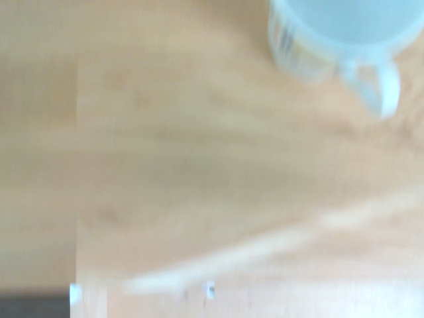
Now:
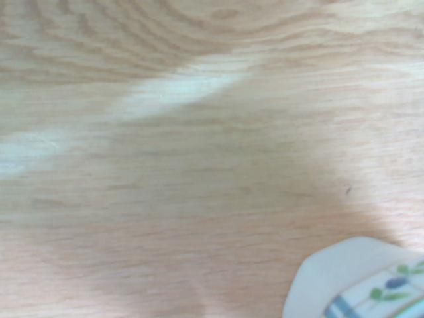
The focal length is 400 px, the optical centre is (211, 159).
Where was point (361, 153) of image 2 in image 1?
out of view
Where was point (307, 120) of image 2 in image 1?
out of view
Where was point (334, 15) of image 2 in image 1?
out of view
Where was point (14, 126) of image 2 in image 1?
out of view
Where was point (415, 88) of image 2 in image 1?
out of view
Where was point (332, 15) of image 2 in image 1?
out of view
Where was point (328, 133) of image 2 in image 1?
out of view
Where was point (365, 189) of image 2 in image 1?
out of view
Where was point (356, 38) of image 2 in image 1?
out of view
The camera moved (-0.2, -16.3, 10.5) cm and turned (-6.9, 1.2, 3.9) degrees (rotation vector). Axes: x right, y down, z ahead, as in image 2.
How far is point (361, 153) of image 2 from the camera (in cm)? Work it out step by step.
In image 1: out of view, so can't triangulate
Depth by eye ≈ 15.4 cm
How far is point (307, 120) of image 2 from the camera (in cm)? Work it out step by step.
In image 1: out of view, so can't triangulate
Depth by eye ≈ 15.2 cm
